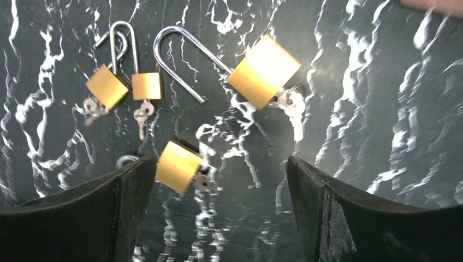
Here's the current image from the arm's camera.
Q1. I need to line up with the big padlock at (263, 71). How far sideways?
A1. right: 3.9 cm

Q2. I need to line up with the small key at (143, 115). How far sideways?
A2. left: 8.6 cm

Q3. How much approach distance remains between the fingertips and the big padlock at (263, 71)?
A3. 10.3 cm

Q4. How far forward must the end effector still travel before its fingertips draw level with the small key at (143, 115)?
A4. 9.7 cm

